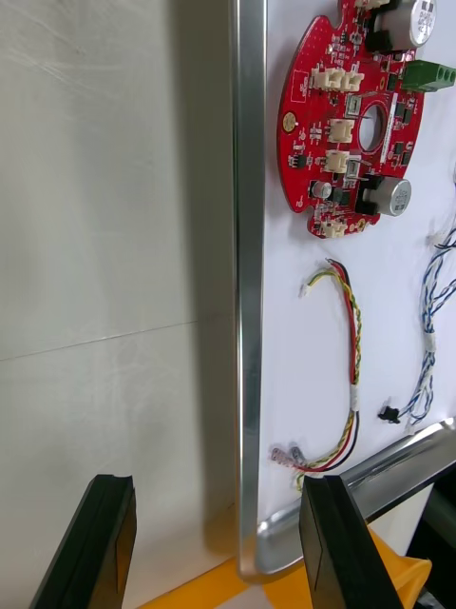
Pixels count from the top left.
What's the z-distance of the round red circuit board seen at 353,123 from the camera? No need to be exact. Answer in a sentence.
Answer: The round red circuit board seen at 353,123 is at a depth of 15cm.
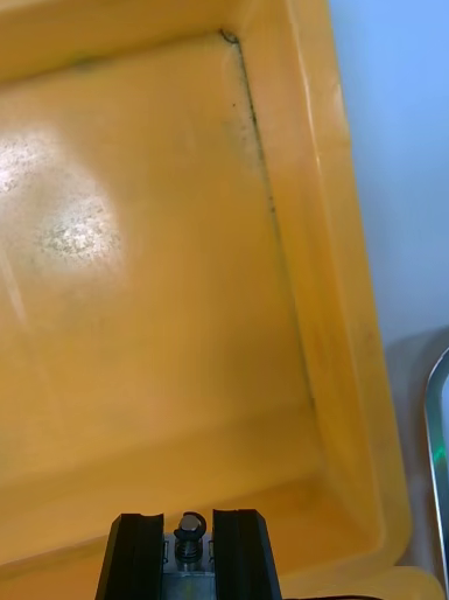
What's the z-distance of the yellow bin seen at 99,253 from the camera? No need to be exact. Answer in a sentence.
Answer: The yellow bin seen at 99,253 is at a depth of 25cm.
